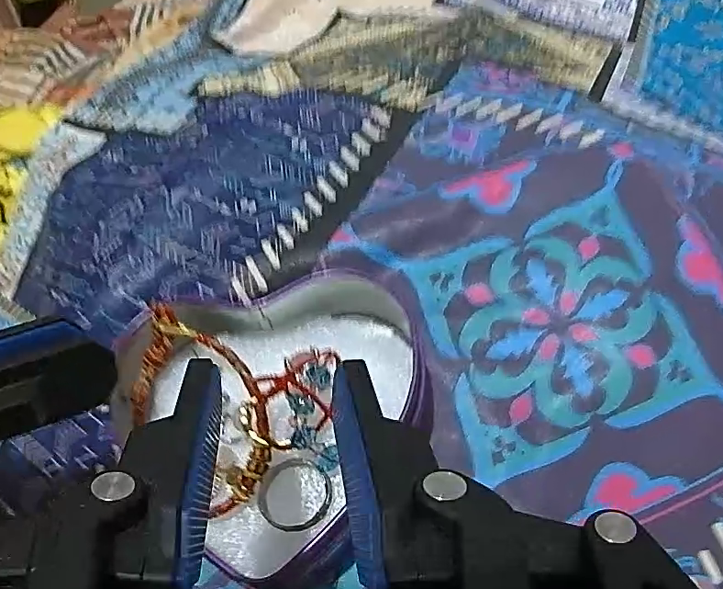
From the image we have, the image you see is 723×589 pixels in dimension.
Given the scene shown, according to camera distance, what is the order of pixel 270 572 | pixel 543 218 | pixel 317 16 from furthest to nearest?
pixel 317 16 > pixel 543 218 > pixel 270 572

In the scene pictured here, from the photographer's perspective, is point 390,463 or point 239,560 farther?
point 239,560

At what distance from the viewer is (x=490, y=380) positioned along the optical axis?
0.19m

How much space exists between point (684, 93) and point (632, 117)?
97 millimetres

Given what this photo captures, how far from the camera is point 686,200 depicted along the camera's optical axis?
0.20m

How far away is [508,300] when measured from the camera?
0.20m

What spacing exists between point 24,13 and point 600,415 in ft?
6.23

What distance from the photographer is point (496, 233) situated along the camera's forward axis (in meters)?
0.21

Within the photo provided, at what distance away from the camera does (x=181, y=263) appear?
23.0 centimetres

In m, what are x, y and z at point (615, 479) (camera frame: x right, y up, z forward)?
(0.083, -0.060, 0.164)

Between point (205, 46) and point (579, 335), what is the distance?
376mm

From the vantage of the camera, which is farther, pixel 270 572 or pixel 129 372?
pixel 129 372

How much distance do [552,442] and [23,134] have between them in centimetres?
47.8

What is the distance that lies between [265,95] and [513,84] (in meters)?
0.13

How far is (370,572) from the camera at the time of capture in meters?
0.07

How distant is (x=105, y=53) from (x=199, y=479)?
87.2cm

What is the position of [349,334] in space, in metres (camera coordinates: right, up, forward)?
(-0.004, -0.012, 0.175)

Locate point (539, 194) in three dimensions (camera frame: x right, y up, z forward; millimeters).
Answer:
(70, 37, 211)

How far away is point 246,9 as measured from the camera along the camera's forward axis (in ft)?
1.44

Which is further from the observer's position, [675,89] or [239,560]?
[675,89]

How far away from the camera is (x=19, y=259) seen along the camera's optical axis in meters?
0.32

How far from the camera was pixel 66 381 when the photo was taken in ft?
0.40

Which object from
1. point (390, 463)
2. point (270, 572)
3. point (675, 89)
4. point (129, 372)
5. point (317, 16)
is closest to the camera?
point (390, 463)
